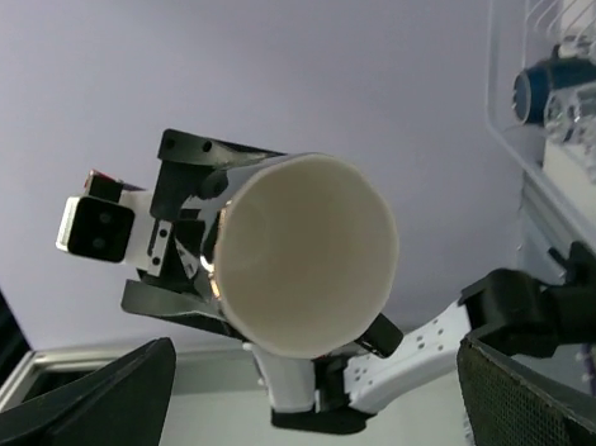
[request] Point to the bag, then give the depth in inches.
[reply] No bag in view, so I can't say.
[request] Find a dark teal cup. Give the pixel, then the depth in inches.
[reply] <548, 89>, 17.2 inches
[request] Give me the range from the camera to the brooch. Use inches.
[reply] I can't answer that: there isn't a brooch in the photo.
